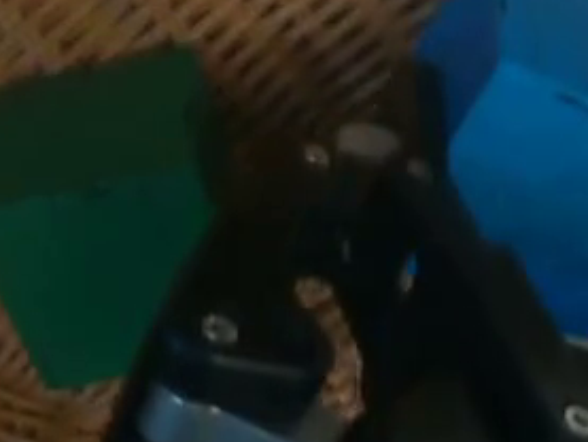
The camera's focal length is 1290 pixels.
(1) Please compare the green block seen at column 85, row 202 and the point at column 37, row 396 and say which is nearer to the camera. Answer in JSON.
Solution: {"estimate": "green block seen at column 85, row 202"}
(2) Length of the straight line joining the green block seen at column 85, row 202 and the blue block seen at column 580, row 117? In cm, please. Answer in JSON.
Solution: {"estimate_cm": 9.8}
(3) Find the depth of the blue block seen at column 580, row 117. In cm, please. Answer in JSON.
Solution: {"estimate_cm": 21.0}
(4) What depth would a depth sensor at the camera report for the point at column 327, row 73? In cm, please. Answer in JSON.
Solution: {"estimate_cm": 30.2}
